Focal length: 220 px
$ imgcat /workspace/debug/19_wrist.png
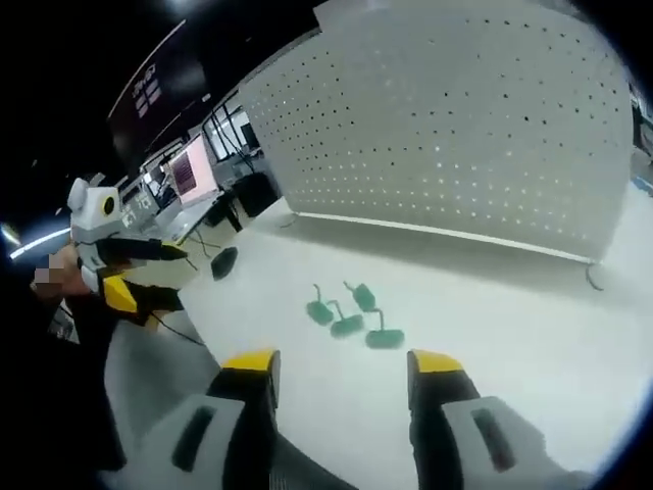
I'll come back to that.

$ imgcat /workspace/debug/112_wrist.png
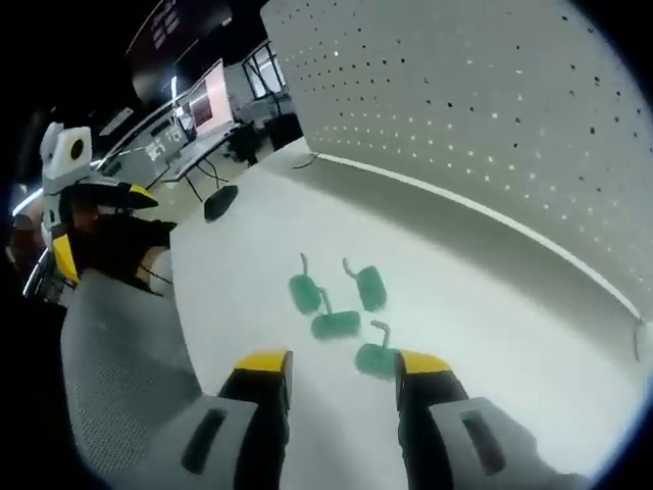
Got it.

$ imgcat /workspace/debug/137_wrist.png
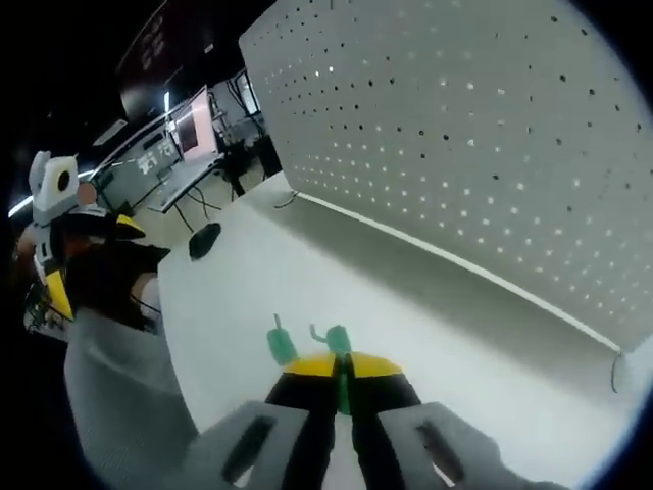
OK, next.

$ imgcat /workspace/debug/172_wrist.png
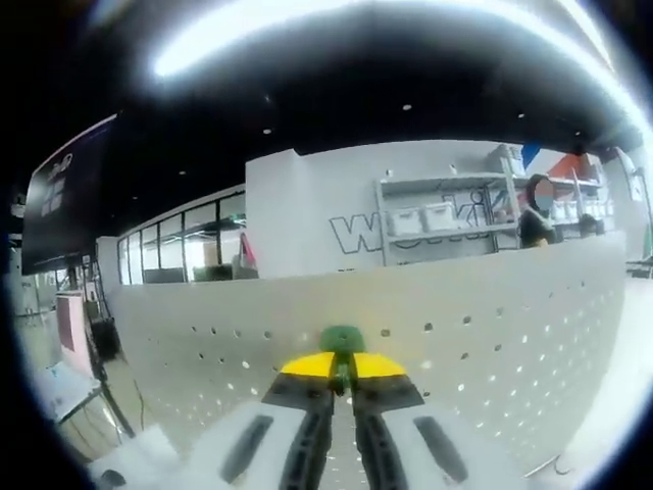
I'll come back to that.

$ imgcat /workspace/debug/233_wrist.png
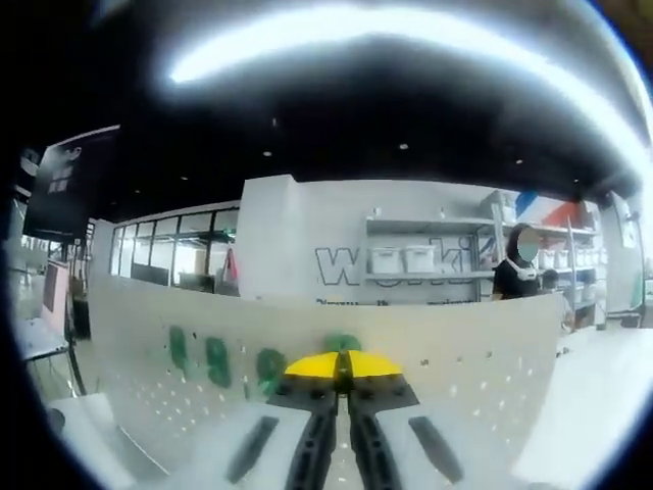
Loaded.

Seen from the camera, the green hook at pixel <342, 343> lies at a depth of 127mm.
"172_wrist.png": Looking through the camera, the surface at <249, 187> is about 2641mm away.
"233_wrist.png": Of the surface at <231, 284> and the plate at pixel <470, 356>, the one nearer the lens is the plate at pixel <470, 356>.
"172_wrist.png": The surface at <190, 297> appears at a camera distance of 156mm.
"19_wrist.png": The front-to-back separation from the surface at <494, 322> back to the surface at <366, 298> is 90mm.
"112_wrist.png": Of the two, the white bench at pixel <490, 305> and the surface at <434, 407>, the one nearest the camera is the surface at <434, 407>.
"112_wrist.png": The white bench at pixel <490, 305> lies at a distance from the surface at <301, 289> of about 187mm.
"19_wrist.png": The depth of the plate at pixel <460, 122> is 209mm.
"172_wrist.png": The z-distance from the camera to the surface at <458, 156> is 2396mm.
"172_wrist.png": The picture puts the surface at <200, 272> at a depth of 3316mm.
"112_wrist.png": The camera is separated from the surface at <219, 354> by 189mm.
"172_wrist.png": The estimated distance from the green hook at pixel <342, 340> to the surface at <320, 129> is 2687mm.
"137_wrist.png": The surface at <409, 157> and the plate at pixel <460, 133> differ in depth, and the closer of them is the plate at pixel <460, 133>.
